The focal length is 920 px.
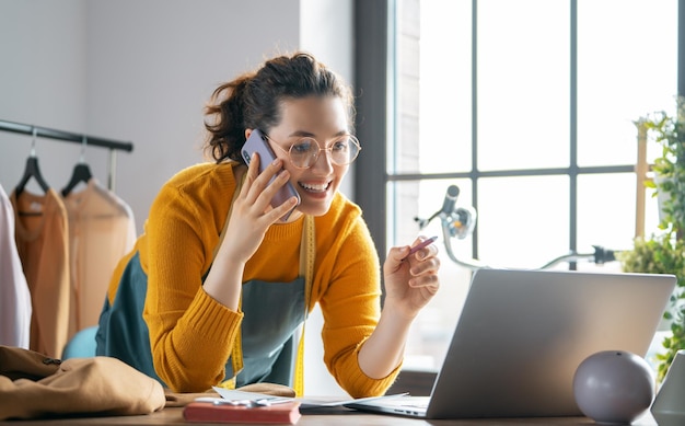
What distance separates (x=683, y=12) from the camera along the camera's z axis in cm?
263

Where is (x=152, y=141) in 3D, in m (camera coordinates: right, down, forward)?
(-0.64, -0.24, 3.09)

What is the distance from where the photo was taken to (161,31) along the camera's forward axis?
310 cm

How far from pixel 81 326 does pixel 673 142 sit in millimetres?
1785

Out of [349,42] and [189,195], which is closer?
[189,195]

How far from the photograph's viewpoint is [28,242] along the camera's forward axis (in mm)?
2721

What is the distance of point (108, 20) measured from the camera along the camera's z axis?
10.5 feet

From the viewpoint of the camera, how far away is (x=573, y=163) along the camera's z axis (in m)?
2.79

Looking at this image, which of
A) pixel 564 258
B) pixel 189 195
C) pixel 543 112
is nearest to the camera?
pixel 189 195

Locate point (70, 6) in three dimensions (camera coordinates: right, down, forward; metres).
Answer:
(-0.94, -0.72, 3.17)

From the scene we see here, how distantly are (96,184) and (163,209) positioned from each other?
1192 millimetres

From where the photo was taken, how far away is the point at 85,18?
324 centimetres

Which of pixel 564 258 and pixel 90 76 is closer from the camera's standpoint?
pixel 564 258

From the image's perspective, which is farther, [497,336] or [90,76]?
[90,76]

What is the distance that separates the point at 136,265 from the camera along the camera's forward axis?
6.59 feet

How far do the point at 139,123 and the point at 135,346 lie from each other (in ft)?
4.19

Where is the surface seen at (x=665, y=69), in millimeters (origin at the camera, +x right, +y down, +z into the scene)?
(943, -418, 2672)

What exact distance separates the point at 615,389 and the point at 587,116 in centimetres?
175

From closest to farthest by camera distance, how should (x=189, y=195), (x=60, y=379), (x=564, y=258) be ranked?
1. (x=60, y=379)
2. (x=189, y=195)
3. (x=564, y=258)

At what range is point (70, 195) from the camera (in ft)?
9.41

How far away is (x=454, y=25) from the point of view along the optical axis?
9.77 feet

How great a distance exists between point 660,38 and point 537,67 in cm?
37

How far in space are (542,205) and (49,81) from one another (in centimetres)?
167
